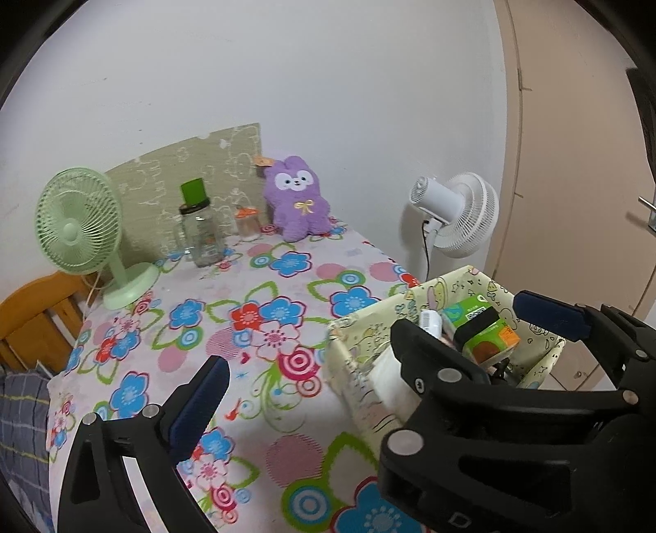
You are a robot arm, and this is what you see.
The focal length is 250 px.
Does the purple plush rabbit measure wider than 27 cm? no
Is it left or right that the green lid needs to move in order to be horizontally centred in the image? right
